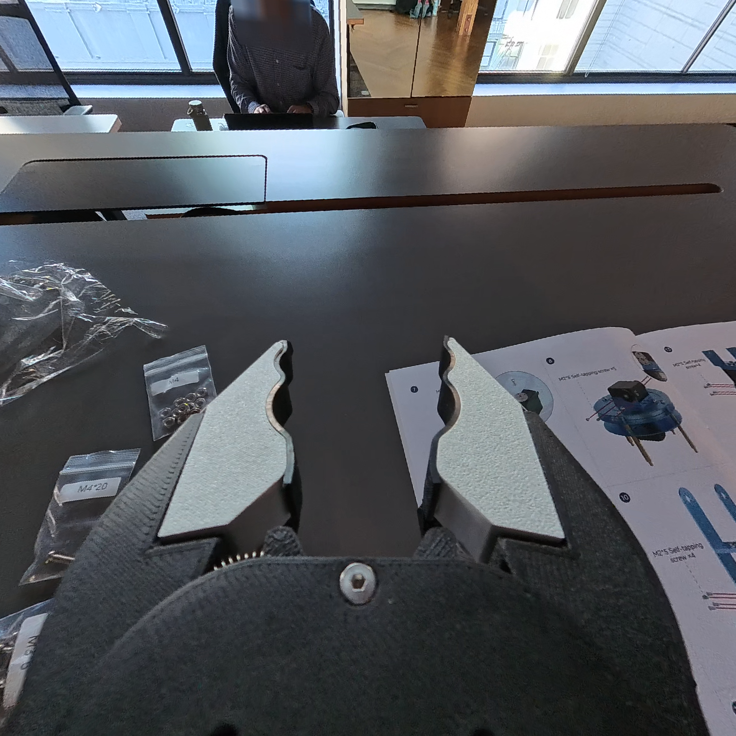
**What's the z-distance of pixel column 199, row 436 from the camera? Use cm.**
8.3

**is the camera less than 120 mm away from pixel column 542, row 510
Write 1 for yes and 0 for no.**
1

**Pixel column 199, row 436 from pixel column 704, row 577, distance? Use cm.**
24.1

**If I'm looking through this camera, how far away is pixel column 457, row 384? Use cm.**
10.1

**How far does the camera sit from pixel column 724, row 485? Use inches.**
6.9

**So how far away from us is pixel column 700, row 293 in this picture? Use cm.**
27.6

